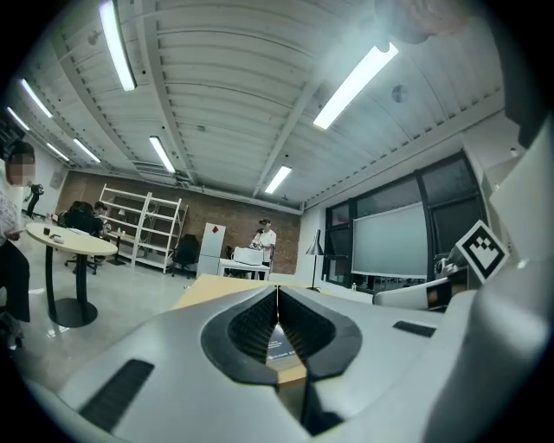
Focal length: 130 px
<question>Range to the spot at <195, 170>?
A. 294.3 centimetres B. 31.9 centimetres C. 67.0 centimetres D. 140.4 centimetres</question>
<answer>A</answer>
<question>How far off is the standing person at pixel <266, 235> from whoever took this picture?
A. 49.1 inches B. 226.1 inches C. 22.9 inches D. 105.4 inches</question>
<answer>D</answer>
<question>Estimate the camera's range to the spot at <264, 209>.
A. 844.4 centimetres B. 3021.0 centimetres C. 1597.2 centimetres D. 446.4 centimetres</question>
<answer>D</answer>
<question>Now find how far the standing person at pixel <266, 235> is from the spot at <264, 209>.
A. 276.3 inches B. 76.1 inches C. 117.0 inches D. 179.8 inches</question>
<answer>B</answer>
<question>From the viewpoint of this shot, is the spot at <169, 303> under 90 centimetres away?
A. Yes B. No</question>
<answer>B</answer>
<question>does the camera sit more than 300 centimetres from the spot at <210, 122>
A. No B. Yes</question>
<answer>A</answer>
